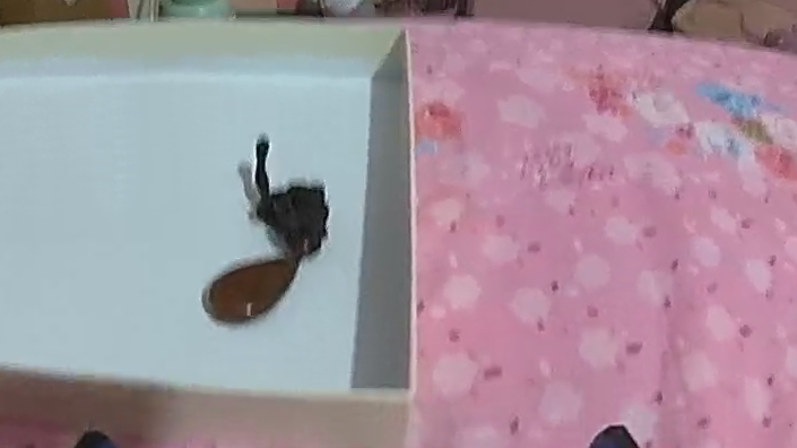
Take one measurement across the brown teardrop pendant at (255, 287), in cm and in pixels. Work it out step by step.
Physical size ≈ 3.5 cm
Edge pixels: (205, 309), (296, 271)
Apparent size = sqrt((296 - 205)^2 + (309 - 271)^2) = 99 px
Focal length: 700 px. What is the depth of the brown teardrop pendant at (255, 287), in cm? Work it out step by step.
Distance = focal length * physical size / apparent size = 700 * 3.5 / 99 = 24.7 cm
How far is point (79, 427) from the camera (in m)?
0.205
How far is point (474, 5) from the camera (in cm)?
91.5
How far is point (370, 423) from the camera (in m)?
0.191
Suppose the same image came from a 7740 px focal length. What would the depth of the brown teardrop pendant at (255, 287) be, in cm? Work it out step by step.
Distance = focal length * physical size / apparent size = 7740 * 3.5 / 99 = 273.6 cm
